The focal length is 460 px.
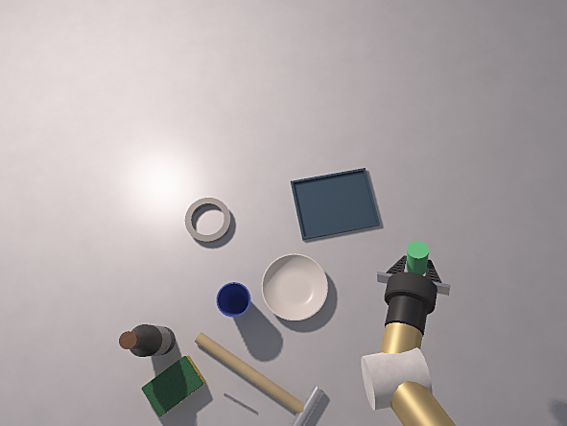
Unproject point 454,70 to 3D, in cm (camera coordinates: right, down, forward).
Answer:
(45.1, -37.6, 119.9)

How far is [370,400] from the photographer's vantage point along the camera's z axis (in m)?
0.631

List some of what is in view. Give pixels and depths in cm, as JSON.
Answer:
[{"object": "tray", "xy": [334, 203], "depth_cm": 109.4}, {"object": "sponge", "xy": [173, 385], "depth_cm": 94.8}, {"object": "bowl", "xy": [295, 287], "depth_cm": 103.9}]

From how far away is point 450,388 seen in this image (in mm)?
986

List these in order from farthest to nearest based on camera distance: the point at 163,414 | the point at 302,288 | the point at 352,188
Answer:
the point at 352,188
the point at 302,288
the point at 163,414

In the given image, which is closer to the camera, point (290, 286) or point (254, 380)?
point (254, 380)

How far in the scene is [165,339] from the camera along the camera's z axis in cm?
92.4

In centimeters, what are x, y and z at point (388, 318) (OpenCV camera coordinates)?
(15.5, 15.6, 67.7)

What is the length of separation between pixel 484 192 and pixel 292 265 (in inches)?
19.77

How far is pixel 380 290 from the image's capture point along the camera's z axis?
1.042 m

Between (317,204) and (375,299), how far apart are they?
258 millimetres

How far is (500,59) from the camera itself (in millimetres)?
1209

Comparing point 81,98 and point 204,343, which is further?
point 81,98

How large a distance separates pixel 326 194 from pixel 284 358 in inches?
15.31

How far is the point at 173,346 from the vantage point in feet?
3.289

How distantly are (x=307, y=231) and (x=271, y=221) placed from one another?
0.287 ft

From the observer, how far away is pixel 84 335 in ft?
3.322

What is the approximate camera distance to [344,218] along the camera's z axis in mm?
1084
